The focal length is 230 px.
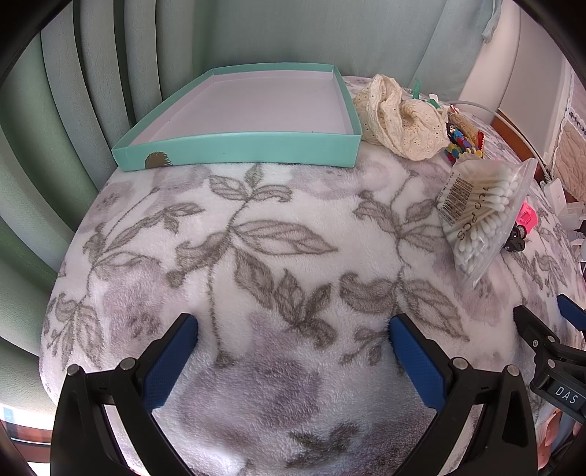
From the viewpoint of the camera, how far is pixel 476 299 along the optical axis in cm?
10.7

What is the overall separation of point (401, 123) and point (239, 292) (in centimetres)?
18.2

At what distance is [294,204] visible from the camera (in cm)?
14.7

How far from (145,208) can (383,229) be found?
175 mm

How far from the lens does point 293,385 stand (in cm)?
9.0

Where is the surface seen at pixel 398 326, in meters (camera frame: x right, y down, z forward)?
(0.050, 0.035, 0.093)

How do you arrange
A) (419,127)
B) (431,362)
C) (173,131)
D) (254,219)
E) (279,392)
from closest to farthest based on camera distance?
(431,362), (279,392), (254,219), (419,127), (173,131)

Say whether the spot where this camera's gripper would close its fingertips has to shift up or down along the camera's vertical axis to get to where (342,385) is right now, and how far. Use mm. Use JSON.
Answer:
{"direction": "down", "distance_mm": 27}

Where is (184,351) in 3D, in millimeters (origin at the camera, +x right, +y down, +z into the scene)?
(-49, 45, 87)

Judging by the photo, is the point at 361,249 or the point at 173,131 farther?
the point at 173,131

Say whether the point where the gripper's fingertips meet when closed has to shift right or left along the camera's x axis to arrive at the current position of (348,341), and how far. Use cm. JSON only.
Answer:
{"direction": "right", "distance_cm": 2.8}

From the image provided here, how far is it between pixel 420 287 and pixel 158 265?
15.7 cm

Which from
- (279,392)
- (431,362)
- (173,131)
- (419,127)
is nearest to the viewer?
(431,362)

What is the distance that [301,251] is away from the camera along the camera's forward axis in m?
0.127

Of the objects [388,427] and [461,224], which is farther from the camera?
[461,224]

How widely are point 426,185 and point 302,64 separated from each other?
323 millimetres

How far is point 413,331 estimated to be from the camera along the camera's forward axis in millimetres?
84

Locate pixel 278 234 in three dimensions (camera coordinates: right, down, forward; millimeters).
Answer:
(-8, -10, 133)

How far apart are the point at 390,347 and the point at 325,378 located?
0.036m

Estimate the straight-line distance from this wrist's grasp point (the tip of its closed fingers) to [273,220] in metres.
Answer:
0.056

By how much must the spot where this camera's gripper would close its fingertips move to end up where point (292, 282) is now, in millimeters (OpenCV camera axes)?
(1, -19, -13)

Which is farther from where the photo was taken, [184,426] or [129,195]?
[129,195]

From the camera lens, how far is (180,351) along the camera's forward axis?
0.272 ft

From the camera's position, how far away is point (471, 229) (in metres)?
0.101

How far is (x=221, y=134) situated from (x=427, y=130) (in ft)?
0.618

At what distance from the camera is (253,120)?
0.695 feet

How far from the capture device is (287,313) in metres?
0.108
